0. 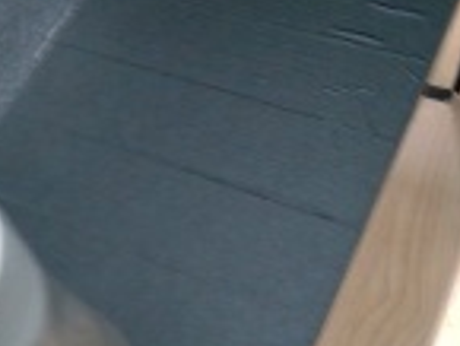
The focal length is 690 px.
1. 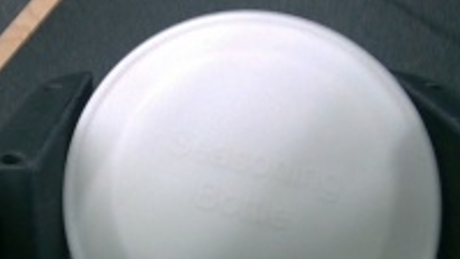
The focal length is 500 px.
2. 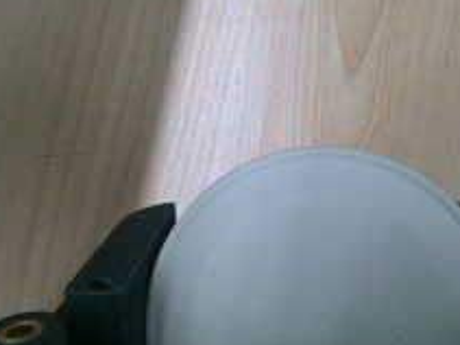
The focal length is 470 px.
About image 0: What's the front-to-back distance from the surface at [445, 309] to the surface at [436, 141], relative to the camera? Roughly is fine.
~80 millimetres

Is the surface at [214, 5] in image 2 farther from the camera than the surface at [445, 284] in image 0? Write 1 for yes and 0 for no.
0

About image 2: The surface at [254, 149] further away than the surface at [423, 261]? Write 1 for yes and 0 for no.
1

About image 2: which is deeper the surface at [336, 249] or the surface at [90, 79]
The surface at [90, 79]

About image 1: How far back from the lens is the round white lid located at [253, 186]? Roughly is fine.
~83 millimetres

